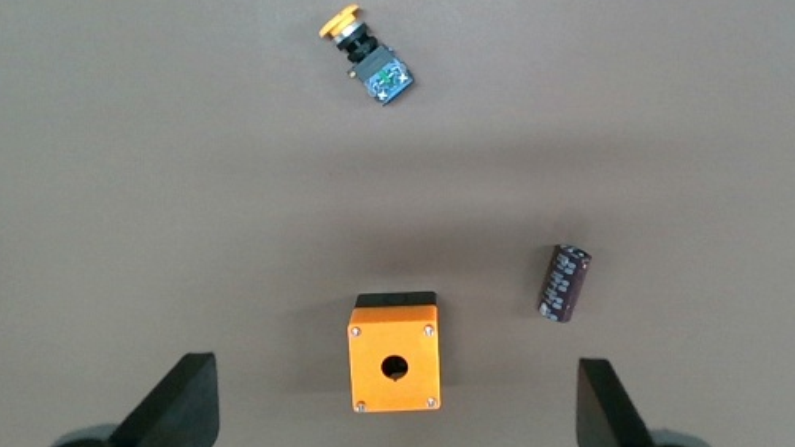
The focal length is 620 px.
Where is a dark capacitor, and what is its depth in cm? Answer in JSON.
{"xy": [565, 281], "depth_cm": 52.6}
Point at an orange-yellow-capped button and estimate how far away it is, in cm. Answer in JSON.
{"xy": [364, 56], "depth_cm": 48.9}
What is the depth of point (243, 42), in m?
0.510
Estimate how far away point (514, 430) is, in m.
0.577
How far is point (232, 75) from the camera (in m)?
0.514
